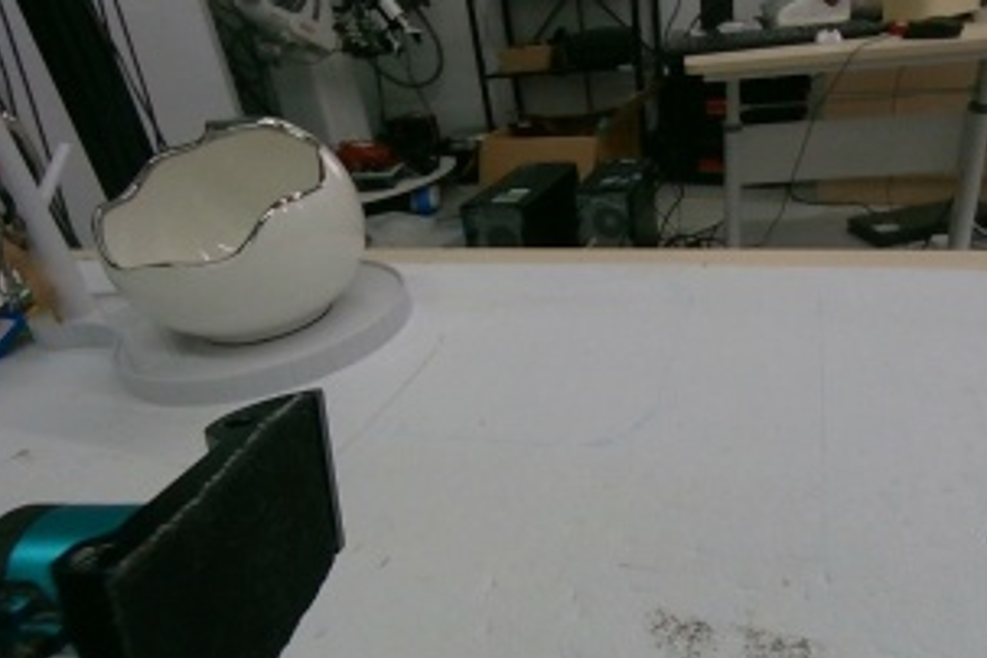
The depth of the bowl at x=200, y=236 is 424 mm.
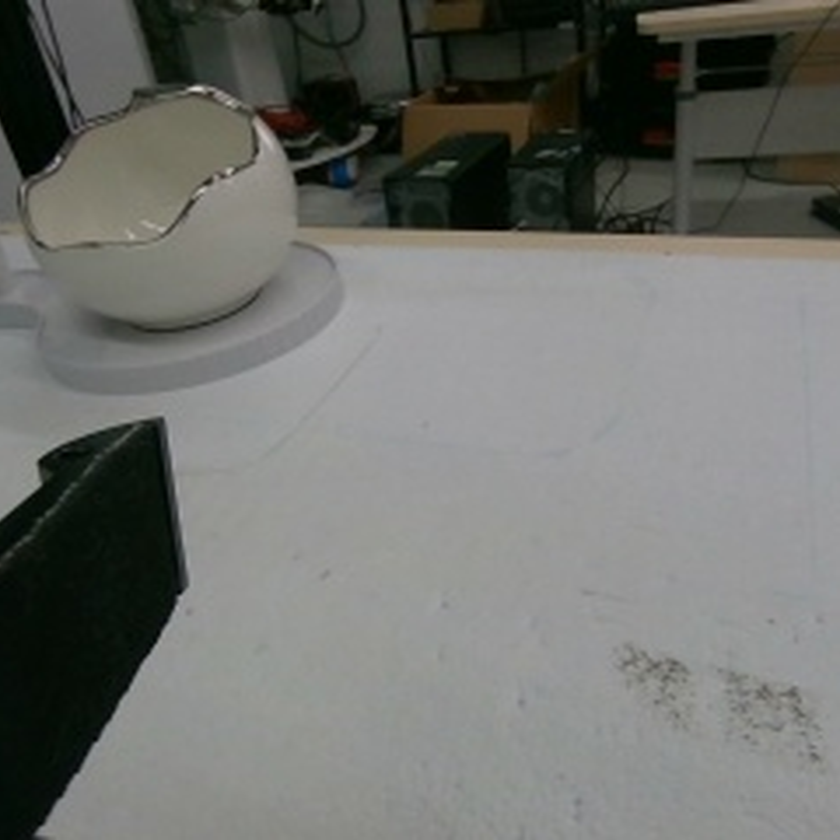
The depth of the bowl is 434 mm.
